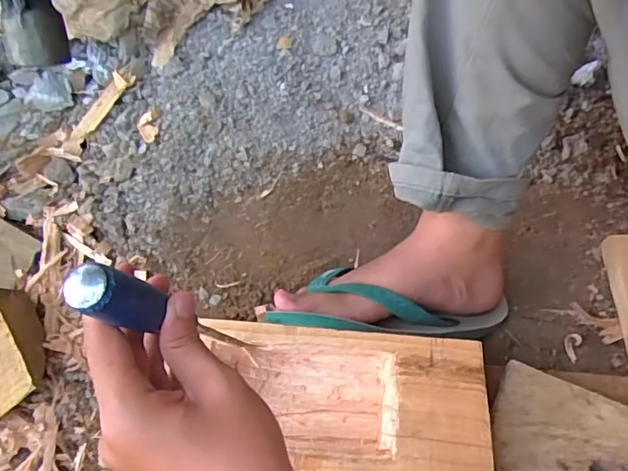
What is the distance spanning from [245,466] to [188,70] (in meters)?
0.535

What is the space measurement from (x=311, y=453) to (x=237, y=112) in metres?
0.401

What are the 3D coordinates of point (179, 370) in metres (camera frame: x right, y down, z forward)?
(-0.068, 0.069, 0.257)

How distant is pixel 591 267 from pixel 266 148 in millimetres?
391

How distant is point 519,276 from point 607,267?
0.291 ft

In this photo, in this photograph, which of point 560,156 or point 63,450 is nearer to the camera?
point 63,450

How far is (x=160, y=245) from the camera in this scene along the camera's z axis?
571 mm

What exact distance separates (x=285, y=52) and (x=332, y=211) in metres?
0.218

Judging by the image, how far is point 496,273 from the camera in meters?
0.503

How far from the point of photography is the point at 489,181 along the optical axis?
42.4cm

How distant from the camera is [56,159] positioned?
63.5 cm

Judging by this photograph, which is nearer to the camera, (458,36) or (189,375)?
(189,375)

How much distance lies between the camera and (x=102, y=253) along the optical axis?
0.564m

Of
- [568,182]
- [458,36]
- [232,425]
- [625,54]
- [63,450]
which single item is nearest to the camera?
[232,425]

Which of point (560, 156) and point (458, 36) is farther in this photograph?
point (560, 156)

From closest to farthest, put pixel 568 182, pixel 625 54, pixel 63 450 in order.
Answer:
pixel 625 54 → pixel 63 450 → pixel 568 182

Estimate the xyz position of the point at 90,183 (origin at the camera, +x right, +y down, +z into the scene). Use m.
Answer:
(-0.268, -0.062, 0.608)

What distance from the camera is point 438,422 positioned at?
39.6cm

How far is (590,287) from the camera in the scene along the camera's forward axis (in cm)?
54.8

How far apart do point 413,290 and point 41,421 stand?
38.4cm

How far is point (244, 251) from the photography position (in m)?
0.574

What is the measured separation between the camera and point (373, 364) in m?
0.451

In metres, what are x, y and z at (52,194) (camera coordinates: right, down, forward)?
(-0.311, -0.049, 0.603)
